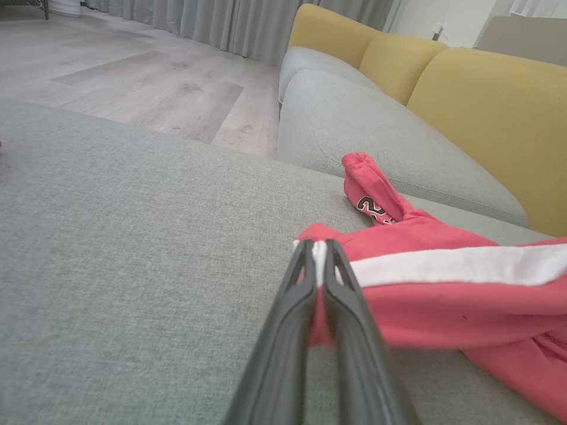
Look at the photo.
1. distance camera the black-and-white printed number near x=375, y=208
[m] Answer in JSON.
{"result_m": 0.262}
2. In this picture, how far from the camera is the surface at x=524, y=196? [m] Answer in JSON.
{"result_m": 0.672}
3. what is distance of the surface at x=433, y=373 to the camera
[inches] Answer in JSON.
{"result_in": 5.9}
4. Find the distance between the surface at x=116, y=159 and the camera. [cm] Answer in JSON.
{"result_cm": 26.0}
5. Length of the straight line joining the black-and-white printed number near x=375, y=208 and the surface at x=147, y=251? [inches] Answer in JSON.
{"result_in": 7.4}
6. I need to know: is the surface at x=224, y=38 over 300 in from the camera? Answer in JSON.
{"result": false}
